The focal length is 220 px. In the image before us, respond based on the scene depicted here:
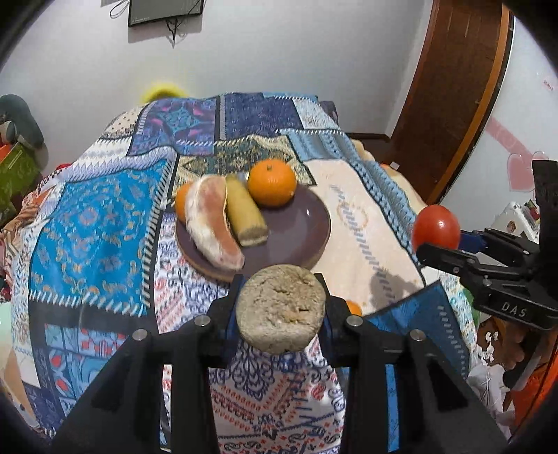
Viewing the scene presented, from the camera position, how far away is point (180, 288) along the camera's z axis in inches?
7.89

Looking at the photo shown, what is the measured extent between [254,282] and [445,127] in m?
2.091

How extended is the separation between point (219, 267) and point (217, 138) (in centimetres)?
33.4

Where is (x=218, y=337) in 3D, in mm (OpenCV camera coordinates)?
(-24, 43, 72)

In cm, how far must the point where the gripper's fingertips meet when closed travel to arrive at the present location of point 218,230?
10.6

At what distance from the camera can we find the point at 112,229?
0.218m

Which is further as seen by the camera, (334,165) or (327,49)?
(327,49)

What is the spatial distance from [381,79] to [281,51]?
39.65 inches

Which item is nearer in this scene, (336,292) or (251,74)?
(336,292)

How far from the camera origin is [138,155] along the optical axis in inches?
13.24

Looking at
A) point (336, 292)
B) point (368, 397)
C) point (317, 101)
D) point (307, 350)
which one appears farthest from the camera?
point (317, 101)

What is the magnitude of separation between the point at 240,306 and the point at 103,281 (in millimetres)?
202

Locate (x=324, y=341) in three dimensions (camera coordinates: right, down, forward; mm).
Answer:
(19, 48, 79)

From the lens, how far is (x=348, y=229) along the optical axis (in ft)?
0.969

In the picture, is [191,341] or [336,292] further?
[336,292]

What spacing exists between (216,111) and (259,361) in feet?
1.805

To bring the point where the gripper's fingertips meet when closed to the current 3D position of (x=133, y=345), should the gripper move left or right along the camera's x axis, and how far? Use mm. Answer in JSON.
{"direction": "left", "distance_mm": 54}

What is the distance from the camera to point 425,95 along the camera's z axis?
1.367 m

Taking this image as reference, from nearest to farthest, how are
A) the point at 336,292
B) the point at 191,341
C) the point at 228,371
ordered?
the point at 191,341 → the point at 228,371 → the point at 336,292

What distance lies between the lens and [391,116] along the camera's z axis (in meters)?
1.831

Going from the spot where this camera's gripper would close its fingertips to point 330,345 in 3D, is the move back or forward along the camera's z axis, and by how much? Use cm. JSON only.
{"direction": "back", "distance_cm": 6.1}

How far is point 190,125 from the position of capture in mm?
437

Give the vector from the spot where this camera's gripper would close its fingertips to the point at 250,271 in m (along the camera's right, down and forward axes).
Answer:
(-0.030, 0.014, 0.089)

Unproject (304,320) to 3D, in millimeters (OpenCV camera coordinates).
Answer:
(10, 40, 83)

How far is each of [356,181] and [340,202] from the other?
7.5 cm

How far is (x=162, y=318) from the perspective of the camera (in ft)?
0.582

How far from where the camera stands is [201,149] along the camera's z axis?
396mm
